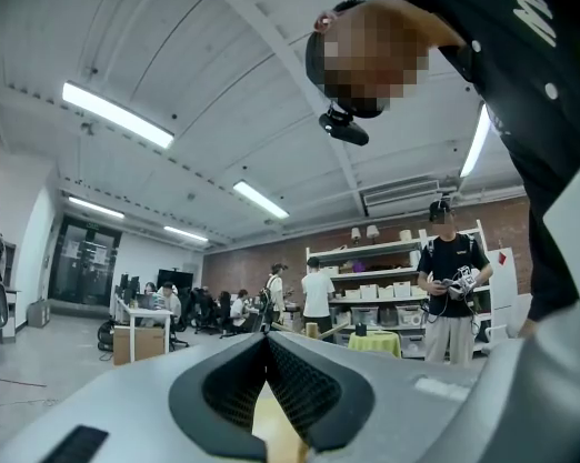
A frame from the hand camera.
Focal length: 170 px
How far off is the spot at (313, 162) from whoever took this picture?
2.44 m.
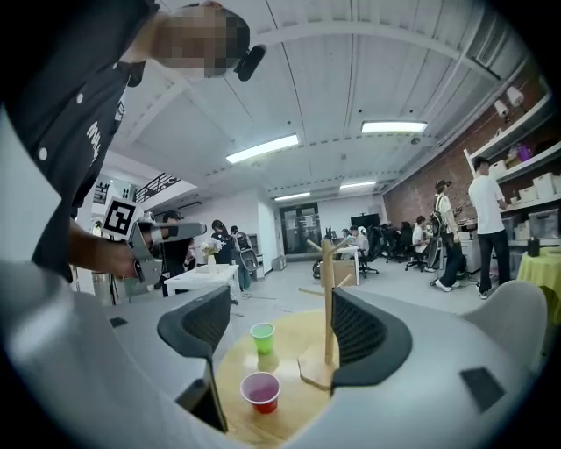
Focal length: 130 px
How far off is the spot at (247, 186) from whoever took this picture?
4.32 m.
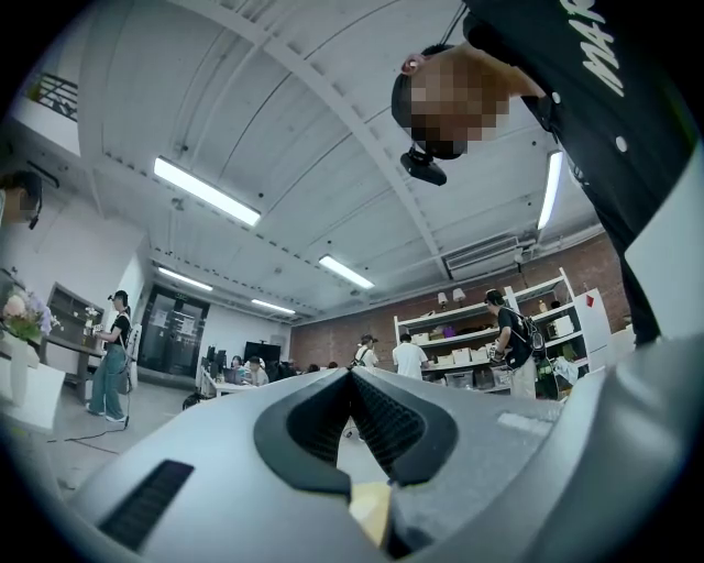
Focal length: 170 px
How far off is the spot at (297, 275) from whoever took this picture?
3.51 m.
